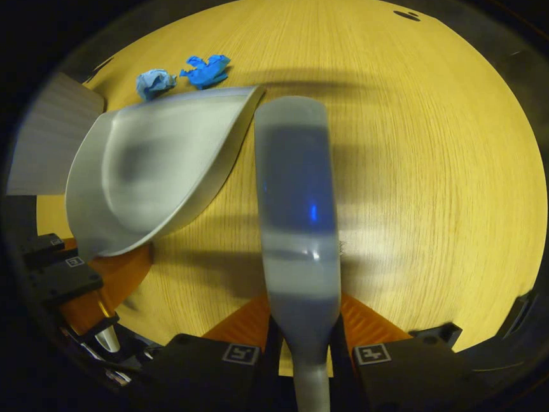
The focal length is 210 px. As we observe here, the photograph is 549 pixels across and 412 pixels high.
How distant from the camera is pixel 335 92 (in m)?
0.131

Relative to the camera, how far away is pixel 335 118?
13.0 centimetres

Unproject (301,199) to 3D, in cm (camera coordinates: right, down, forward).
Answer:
(1.1, -0.3, 8.1)

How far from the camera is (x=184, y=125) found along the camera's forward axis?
0.148 metres

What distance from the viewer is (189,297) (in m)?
0.145

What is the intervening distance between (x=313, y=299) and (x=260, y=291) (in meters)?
0.065

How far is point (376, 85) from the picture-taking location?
12.5 cm

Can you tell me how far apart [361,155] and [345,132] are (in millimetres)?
22

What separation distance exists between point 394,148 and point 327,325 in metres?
0.136

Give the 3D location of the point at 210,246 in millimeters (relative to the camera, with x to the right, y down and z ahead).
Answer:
(-47, 33, 142)

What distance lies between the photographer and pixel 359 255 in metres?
0.123

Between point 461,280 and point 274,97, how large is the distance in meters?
0.232

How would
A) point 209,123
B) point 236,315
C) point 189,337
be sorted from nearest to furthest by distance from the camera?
1. point 189,337
2. point 236,315
3. point 209,123

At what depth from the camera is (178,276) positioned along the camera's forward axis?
14.8 cm

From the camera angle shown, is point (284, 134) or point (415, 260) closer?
point (284, 134)

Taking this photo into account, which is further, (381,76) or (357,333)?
(381,76)

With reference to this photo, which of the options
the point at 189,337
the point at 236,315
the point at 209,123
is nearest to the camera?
the point at 189,337

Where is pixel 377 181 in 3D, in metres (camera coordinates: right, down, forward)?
(0.069, -0.019, 0.123)

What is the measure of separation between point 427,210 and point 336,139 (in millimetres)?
87

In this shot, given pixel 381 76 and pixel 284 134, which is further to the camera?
pixel 381 76

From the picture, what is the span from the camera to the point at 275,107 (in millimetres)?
83

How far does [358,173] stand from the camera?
126 millimetres

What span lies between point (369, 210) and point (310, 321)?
8.7 cm
